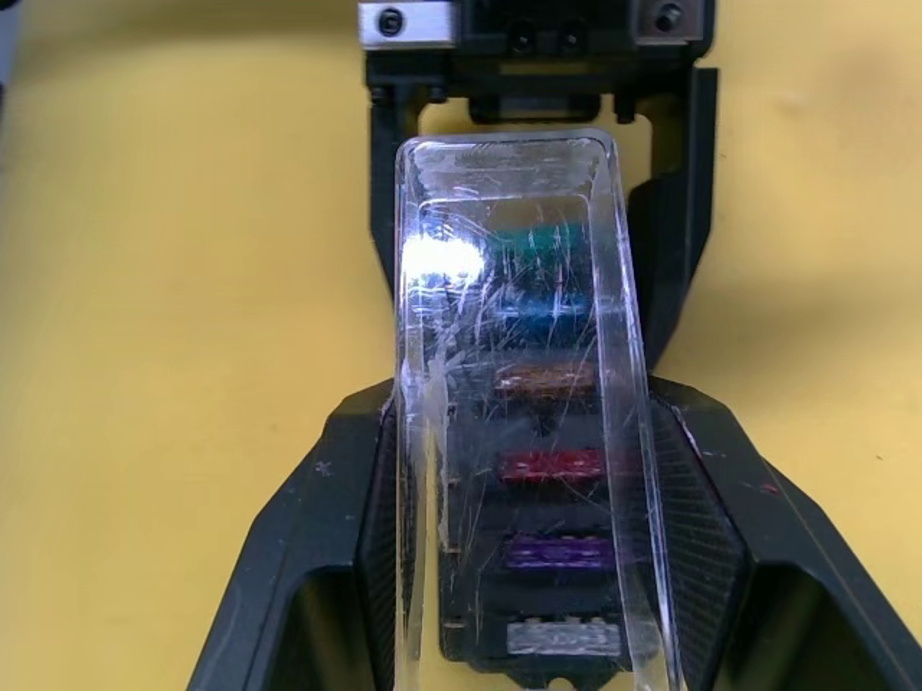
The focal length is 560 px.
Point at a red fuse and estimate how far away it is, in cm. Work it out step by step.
Pixel: (523, 467)
Edge pixels: (500, 467), (602, 465)
Span in pixels = sqrt((602 - 500)**2 + (467 - 465)**2) = 102 px
True span ~ 1.6 cm
Distance = focal length * true span / span in pixels = 560 * 1.6 / 102 = 8.8 cm
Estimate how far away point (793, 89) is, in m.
0.168
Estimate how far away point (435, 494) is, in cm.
8.7
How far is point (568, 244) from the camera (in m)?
0.095
